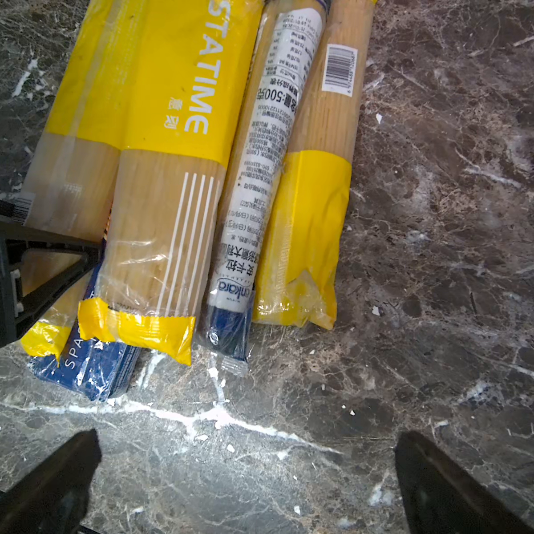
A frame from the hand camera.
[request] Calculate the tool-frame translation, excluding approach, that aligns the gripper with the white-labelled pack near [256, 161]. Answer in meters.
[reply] To center the white-labelled pack near [256, 161] on the tool axis, the gripper moves 0.010 m to the right and 0.059 m up.
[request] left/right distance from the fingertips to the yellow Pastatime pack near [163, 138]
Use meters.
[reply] For the yellow Pastatime pack near [163, 138]: 0.052 m to the left.
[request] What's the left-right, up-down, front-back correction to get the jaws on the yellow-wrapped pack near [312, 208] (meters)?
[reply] Head 0.052 m to the right, 0.029 m up and 0.157 m forward.
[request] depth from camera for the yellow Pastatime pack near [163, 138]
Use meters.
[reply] It's 0.201 m away.
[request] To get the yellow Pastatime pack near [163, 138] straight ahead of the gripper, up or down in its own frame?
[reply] For pointing at the yellow Pastatime pack near [163, 138], the required vertical shift in gripper coordinates is up.
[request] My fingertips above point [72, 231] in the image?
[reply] No.
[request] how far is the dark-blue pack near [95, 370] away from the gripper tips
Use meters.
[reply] Around 0.167 m to the dark-blue pack near [95, 370].
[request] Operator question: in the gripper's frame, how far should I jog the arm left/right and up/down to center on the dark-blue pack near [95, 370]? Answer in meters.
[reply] The in-plane displacement from the gripper axis to the dark-blue pack near [95, 370] amounts to 0.108 m to the left and 0.069 m down.
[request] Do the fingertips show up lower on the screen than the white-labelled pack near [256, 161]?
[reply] Yes.
